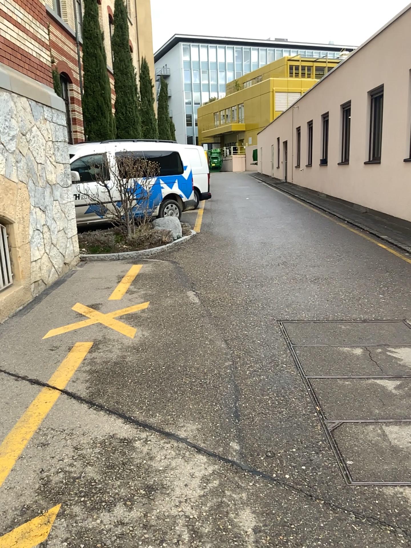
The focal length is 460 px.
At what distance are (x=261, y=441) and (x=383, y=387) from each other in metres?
1.08

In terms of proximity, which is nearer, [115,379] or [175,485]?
[175,485]

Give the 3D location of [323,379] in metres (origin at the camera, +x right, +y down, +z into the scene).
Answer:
(0.84, 0.78, 3.21)

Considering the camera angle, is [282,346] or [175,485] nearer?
[175,485]

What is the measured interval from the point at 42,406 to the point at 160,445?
2.88 feet

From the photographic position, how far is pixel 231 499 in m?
2.09

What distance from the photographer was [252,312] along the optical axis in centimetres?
457

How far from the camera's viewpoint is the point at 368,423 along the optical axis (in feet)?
8.76

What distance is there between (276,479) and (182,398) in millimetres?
919

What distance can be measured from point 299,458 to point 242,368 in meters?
1.08

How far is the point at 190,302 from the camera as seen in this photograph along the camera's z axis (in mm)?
4938

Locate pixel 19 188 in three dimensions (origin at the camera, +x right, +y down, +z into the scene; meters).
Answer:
(-1.94, -0.83, 4.78)

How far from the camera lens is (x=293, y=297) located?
500 cm

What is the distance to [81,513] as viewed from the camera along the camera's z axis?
6.56ft

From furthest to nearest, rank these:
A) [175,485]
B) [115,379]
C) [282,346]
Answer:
1. [282,346]
2. [115,379]
3. [175,485]

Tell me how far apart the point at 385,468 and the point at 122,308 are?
3.06 m

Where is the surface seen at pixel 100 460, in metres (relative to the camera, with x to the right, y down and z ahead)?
(-0.54, 0.99, 2.35)

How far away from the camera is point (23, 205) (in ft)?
15.9

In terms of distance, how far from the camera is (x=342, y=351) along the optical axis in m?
3.67

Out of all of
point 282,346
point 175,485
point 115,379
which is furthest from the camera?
point 282,346

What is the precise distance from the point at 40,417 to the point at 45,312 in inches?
80.5

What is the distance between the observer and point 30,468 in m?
2.27
